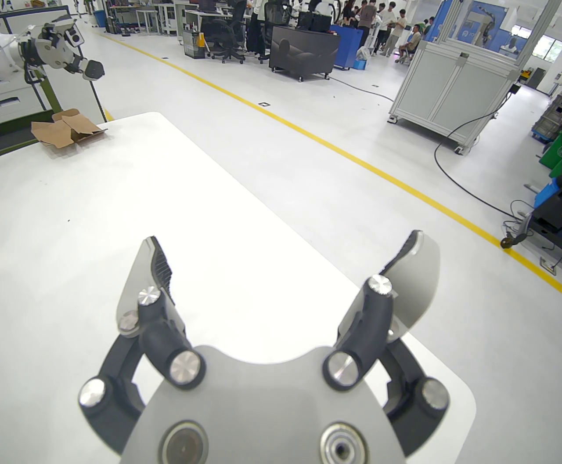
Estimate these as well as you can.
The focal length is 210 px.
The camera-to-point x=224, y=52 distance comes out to two hundred seventy-nine centimetres.
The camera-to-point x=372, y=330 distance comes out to seven centimetres.
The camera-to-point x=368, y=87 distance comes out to three hundred forty-four centimetres.
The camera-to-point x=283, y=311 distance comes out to thirty-one centimetres.
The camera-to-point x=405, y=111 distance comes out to two hundred forty centimetres.
